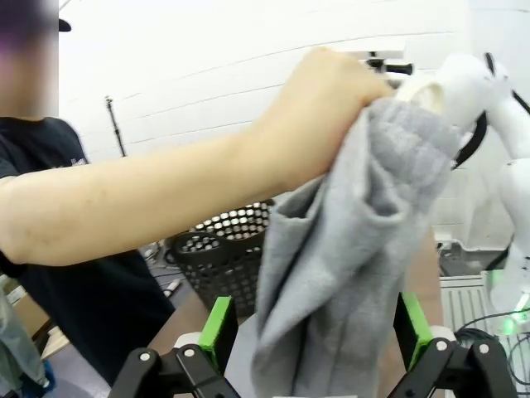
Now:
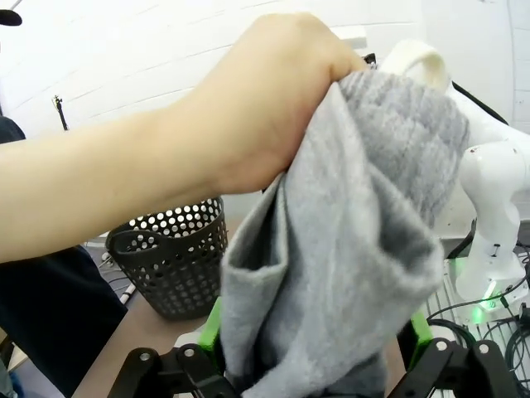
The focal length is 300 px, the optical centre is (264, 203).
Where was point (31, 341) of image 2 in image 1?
[84, 330]
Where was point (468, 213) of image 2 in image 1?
[507, 227]
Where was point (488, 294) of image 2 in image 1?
[520, 307]
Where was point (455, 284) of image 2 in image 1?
[490, 295]
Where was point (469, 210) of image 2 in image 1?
[508, 224]
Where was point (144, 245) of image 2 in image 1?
[199, 245]
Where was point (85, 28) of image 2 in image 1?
[134, 31]
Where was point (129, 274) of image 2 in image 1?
[187, 272]
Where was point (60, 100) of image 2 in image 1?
[110, 100]
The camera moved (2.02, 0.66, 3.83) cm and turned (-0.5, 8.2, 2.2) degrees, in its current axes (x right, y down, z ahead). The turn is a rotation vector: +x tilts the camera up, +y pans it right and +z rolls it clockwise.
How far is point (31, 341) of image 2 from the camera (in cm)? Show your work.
In image 1: (84, 330)
Lens distortion: too large to triangulate
Depth: about 38.8 cm
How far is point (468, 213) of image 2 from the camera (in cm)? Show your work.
In image 1: (507, 227)
Lens distortion: too large to triangulate
Depth: about 163.6 cm
